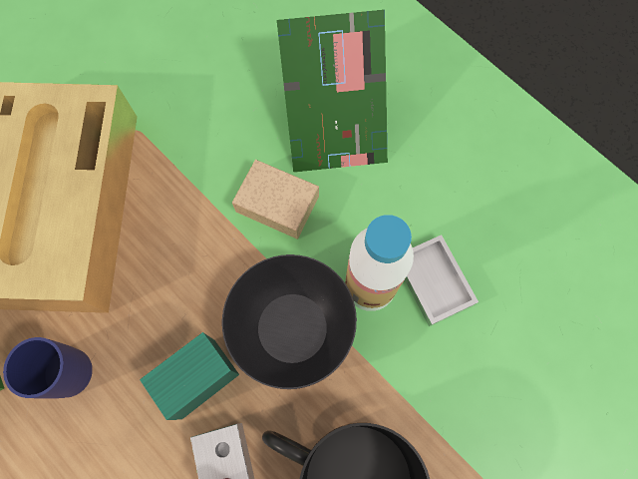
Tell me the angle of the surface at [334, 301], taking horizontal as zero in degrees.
51°
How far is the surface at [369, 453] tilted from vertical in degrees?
90°
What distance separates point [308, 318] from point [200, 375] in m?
0.11 meters
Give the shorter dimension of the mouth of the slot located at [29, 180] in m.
0.03 meters
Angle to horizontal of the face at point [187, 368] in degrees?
0°
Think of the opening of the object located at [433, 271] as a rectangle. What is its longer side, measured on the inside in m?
0.06 meters
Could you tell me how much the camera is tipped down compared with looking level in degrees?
73°
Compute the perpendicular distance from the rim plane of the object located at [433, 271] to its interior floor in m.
0.01 meters
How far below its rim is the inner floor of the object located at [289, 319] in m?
0.05 meters
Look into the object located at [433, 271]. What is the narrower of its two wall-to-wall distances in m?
0.04 meters
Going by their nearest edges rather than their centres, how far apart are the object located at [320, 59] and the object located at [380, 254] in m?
0.10 meters
